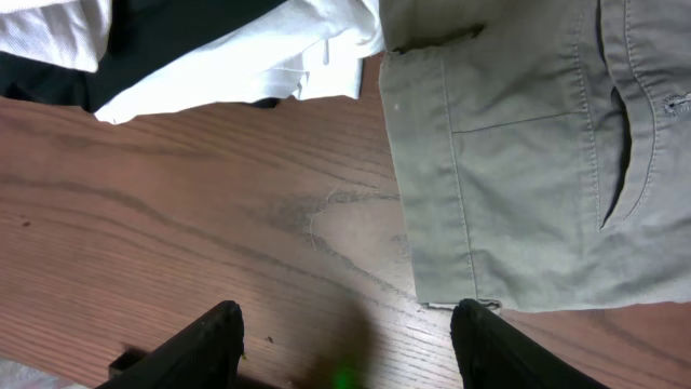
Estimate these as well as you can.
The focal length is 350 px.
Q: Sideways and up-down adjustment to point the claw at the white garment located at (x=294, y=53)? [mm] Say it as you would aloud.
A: twenty-nine millimetres left, fifty-eight millimetres up
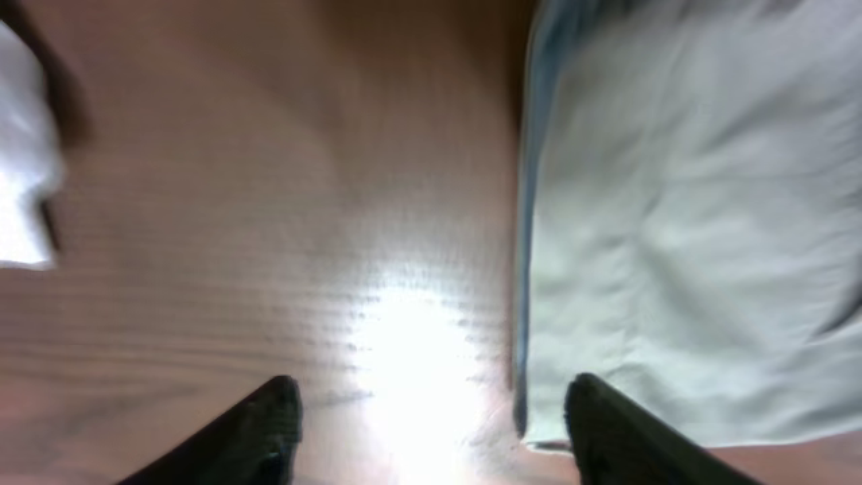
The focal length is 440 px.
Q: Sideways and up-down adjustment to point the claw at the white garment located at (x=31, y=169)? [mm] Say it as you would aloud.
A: one hundred seventeen millimetres left, thirty-six millimetres up
